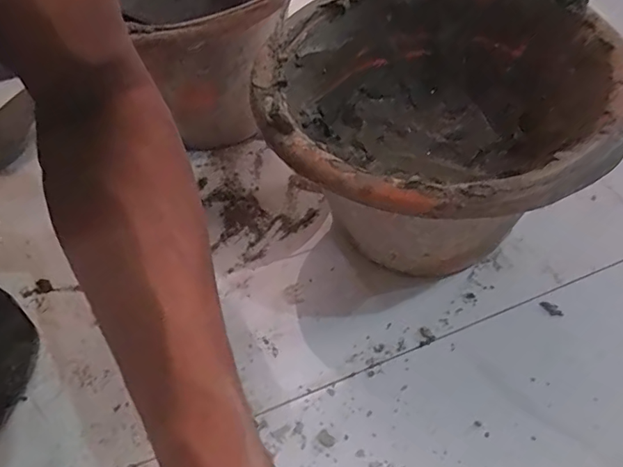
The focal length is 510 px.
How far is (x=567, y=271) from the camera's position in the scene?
1.485ft

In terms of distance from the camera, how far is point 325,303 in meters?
0.44

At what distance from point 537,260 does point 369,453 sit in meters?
0.23

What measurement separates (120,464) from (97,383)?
70 millimetres

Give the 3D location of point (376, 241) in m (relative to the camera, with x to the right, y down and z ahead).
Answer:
(0.054, 0.006, 0.418)

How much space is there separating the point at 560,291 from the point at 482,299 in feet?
0.22

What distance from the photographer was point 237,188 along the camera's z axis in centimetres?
52.8

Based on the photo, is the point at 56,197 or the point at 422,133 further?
the point at 422,133

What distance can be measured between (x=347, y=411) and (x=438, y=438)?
0.07m

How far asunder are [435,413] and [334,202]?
0.18 m

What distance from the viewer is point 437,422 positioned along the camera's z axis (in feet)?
1.22

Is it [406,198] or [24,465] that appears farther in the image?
[24,465]

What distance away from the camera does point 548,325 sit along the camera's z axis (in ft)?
1.36

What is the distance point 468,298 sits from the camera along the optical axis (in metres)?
0.44

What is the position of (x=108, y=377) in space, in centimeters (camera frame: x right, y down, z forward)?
(-16.2, 11.6, 41.2)

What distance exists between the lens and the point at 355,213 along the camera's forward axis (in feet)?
1.32

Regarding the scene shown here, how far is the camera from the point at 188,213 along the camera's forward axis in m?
0.28

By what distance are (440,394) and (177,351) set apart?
24.1 centimetres

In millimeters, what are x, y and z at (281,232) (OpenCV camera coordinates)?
(-29, -1, 490)

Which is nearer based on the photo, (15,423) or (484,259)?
(15,423)

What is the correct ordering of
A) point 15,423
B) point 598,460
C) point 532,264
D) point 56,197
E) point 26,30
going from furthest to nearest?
point 532,264
point 15,423
point 598,460
point 56,197
point 26,30

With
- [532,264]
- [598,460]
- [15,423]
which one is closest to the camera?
[598,460]

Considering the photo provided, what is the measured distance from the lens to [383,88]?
1.563ft
